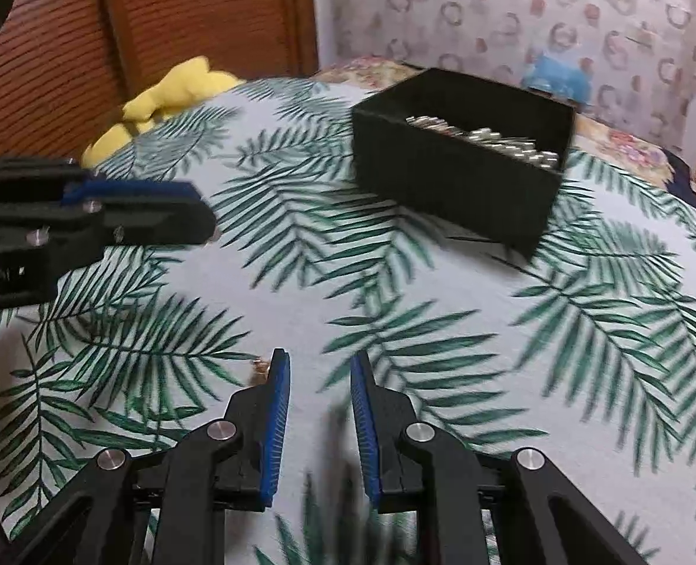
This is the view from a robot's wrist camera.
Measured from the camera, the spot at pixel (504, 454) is 0.122 m away.
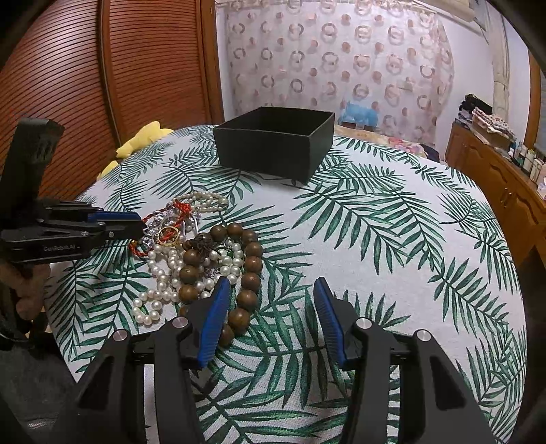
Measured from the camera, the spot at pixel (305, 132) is 0.302 m away.
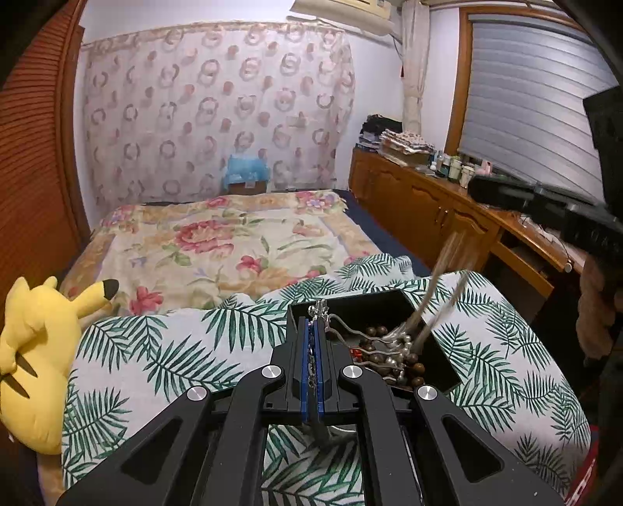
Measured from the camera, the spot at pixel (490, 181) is 0.109 m away.
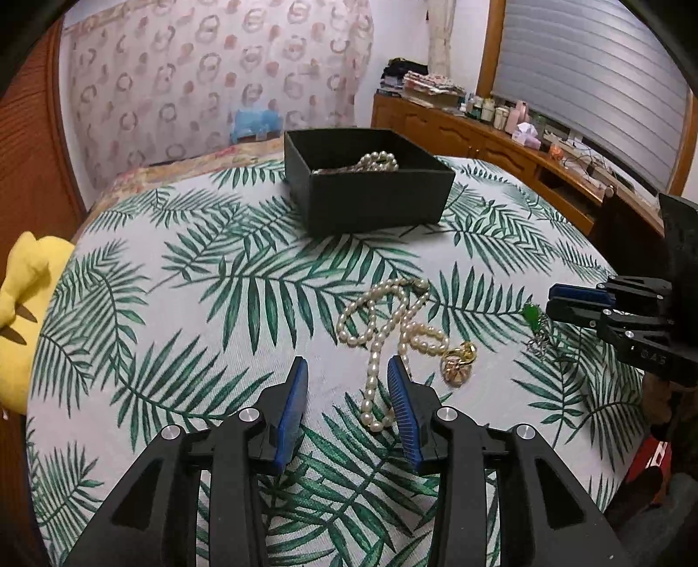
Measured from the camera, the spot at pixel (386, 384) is 0.138 m away.
